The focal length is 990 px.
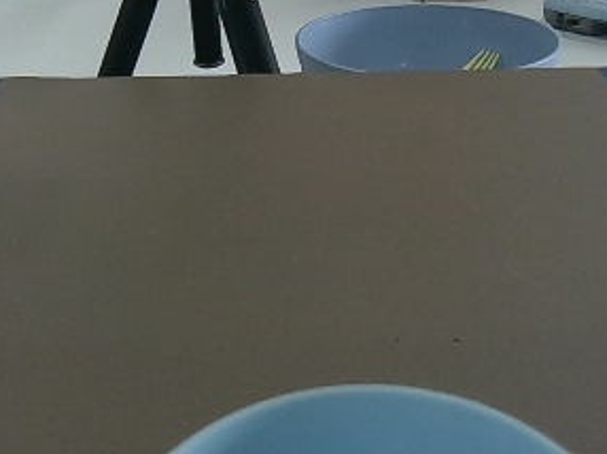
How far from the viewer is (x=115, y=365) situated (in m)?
0.355

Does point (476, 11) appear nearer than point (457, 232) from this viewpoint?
No

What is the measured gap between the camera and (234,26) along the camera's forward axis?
678 mm

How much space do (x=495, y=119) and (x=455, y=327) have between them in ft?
0.737

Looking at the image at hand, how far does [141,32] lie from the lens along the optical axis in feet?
2.273

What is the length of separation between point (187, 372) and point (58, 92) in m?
0.326

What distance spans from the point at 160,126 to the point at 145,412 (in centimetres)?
26.8

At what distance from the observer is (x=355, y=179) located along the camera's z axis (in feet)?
1.628

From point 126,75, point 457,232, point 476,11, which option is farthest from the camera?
point 476,11

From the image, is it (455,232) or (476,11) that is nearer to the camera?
(455,232)

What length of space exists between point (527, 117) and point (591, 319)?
0.214 m

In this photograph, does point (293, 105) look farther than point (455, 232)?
Yes

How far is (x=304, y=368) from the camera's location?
1.152 ft

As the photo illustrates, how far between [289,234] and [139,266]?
69 mm

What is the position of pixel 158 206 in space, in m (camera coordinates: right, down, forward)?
(-0.070, -0.010, 0.474)

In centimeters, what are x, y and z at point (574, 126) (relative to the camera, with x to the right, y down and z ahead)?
(15.2, -5.7, 55.4)

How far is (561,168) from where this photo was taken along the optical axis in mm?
501

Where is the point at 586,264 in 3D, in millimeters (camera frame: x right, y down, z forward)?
(119, 16, 414)

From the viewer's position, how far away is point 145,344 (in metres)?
0.367

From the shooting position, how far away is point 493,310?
0.383 metres

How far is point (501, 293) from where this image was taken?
395 millimetres

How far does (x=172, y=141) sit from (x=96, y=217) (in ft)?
0.323

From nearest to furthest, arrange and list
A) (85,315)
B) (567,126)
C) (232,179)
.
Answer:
(85,315) → (232,179) → (567,126)
